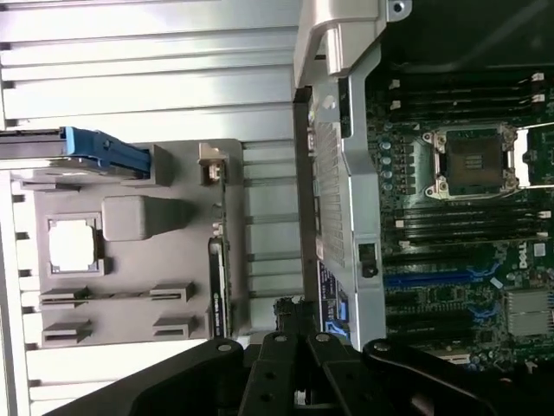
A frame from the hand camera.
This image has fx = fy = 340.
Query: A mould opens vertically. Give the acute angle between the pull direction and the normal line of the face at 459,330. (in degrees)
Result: 3
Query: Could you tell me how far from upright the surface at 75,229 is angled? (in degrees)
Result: 87
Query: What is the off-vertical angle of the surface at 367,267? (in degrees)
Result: 88
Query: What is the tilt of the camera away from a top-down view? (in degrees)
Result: 0
